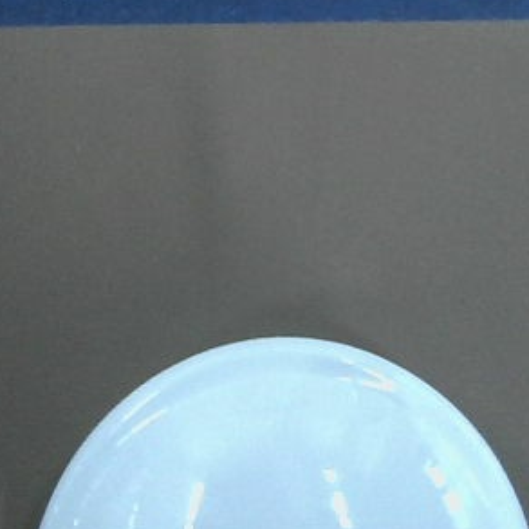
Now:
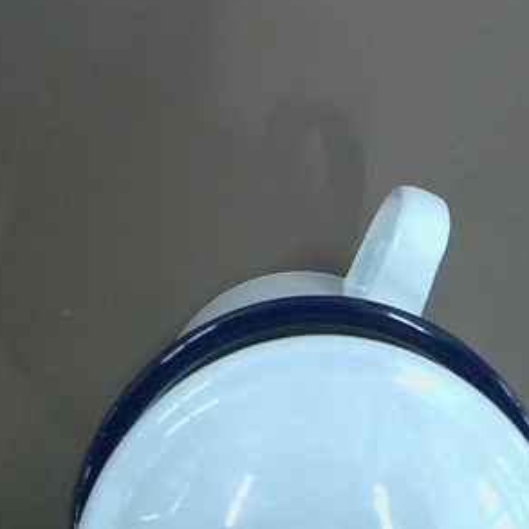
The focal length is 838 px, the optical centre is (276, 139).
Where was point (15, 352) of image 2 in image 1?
out of view
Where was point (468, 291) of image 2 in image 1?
out of view
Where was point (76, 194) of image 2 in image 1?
out of view
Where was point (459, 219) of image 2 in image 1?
out of view
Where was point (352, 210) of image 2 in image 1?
out of view
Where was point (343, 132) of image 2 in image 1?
out of view
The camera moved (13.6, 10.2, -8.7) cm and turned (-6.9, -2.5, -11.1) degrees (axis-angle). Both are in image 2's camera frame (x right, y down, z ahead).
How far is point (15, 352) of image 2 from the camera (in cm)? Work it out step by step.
Same point in image 1: out of view, so can't triangulate
Depth ≈ 28.7 cm
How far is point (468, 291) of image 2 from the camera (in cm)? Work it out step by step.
Same point in image 1: out of view, so can't triangulate
Depth ≈ 29.0 cm
